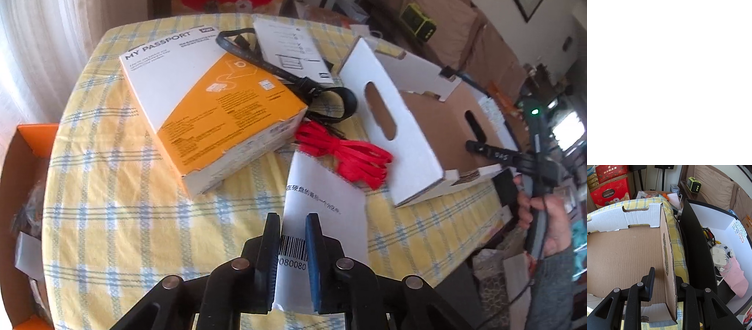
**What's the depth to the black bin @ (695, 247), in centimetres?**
~17.2 centimeters

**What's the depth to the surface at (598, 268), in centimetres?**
~10.8 centimeters

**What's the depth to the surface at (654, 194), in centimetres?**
~52.5 centimeters

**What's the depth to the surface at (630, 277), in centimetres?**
~11.6 centimeters

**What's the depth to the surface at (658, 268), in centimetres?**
~13.3 centimeters

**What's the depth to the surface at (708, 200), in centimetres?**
~56.9 centimeters

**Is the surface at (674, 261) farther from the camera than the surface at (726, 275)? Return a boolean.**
false

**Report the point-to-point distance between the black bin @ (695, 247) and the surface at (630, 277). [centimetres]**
~14.7 centimeters

